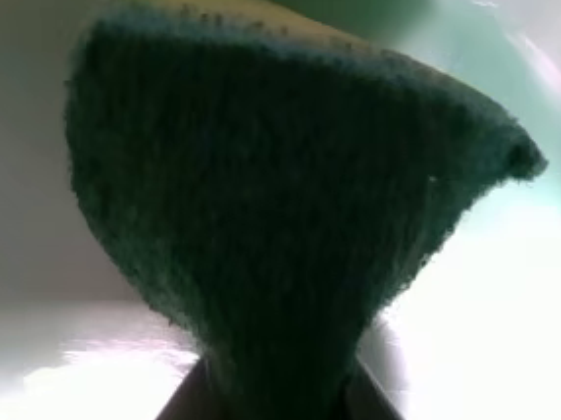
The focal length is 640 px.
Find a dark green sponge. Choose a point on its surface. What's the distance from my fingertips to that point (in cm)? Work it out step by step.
Where the fingertips would meet: at (272, 377), depth ≈ 9.5 cm
Dark green sponge: at (275, 191), depth ≈ 7.5 cm
Ahead = object depth - fingertip depth = 7.5 - 9.5 = -2.0 cm
Right of the fingertips ≈ 0.1 cm
Down from the fingertips ≈ -2.9 cm
Distance = sqrt(ahead^2 + right^2 + down^2) = sqrt((-2.0)^2 + 0.1^2 + (-2.9)^2) = 3.5 cm
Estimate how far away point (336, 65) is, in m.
0.074
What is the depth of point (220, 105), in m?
0.074
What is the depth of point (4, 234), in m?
0.101
